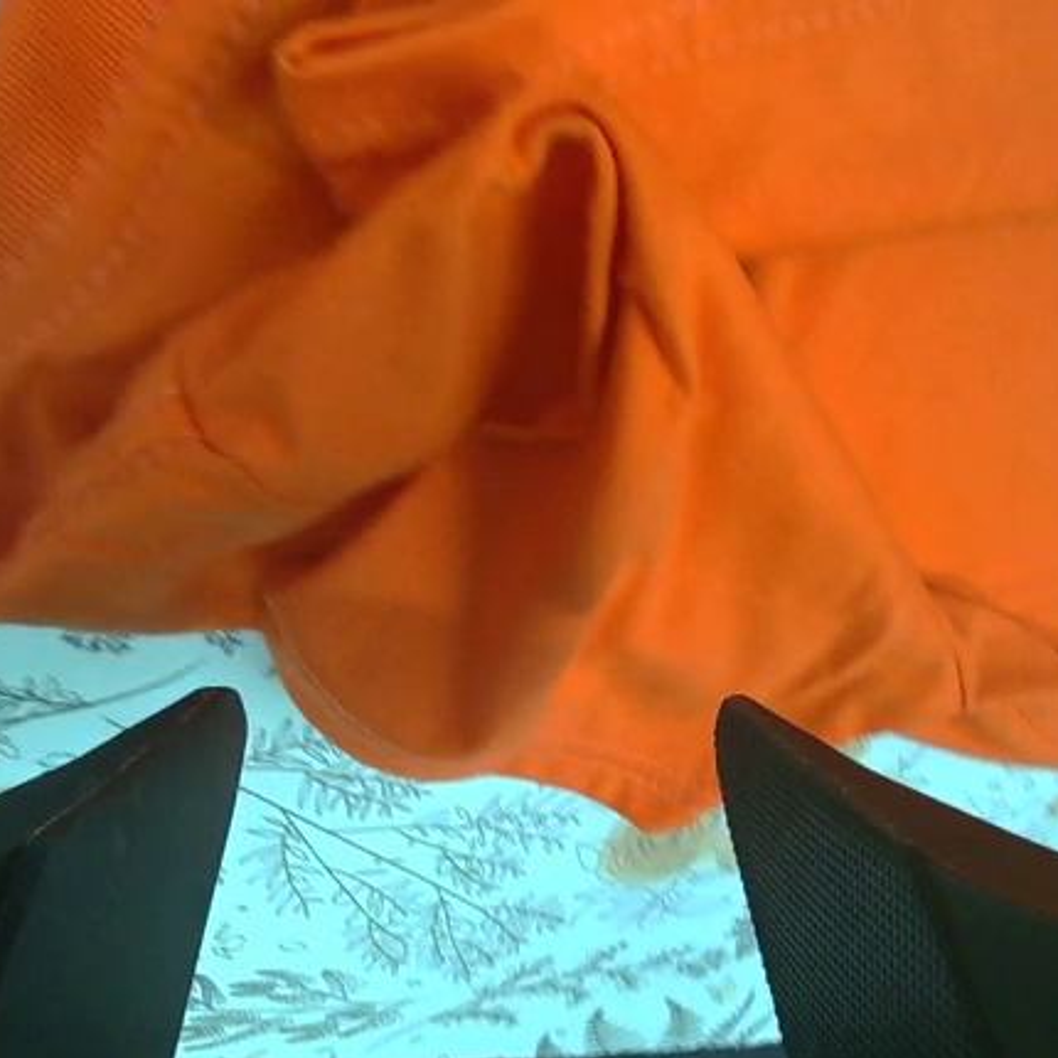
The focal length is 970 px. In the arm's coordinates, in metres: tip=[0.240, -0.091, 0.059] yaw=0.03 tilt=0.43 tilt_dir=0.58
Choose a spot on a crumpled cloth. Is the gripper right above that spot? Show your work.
Crumpled cloth: pixel (695, 321)
Spot straight below the gripper: (423, 626)
Gap right in the image ≈ 0.037 m
Gap up in the image ≈ 0.055 m
Image right, in the arm's axes = (cos(yaw), sin(yaw)) = (cos(0.03), sin(0.03)) = (1.000, 0.030)
Image up, in the arm's axes = (-sin(yaw), cos(yaw)) = (-0.030, 1.000)
Move = gap right × image right + gap up × image up = 0.037 × (1.000, 0.030) + 0.055 × (-0.030, 1.000) = (0.035, 0.056) m
Target = tip + move = (0.240, -0.091) + (0.035, 0.056) = (0.275, -0.035) m
Length of the move = √(0.035² + 0.056²) = 0.066 m
Lined up (within 0.02 m)? 0.066 ≥ 0.02, so no
